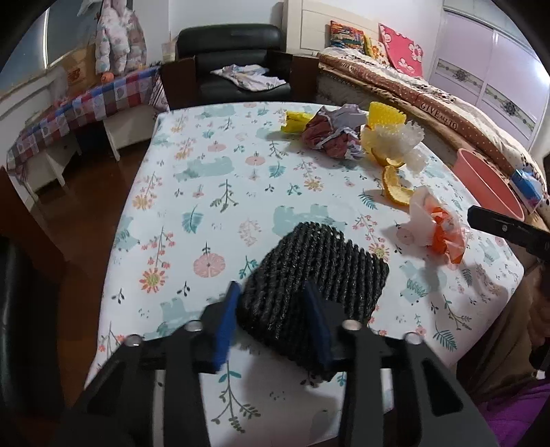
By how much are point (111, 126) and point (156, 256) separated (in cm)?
130.8

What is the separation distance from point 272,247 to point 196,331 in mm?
99

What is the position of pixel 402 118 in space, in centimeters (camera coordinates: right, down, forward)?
(17.6, -15.8, 22.0)

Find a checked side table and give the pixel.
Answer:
[86,107]

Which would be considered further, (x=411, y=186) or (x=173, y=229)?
(x=411, y=186)

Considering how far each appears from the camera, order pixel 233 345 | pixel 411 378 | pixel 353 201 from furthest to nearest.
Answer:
pixel 353 201, pixel 233 345, pixel 411 378

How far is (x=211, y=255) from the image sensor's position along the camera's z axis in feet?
0.500

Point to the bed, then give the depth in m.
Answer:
[430,96], 0.559 m

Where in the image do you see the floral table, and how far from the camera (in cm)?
(206,172), 21.4 cm

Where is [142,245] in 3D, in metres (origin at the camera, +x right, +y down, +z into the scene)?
(-0.106, 0.010, 0.148)

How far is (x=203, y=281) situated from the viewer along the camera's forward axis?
13.8cm

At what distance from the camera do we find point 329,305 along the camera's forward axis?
9.3cm

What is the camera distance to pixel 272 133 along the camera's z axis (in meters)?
0.281

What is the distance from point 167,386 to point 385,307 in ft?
0.470

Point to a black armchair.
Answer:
[234, 62]

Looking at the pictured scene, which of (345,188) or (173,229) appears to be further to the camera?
(345,188)

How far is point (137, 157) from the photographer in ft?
3.485

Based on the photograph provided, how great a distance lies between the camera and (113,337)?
0.321ft

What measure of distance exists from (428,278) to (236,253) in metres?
0.166

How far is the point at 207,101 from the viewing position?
0.939 m

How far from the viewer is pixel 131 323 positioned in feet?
0.355

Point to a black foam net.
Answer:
(320, 261)
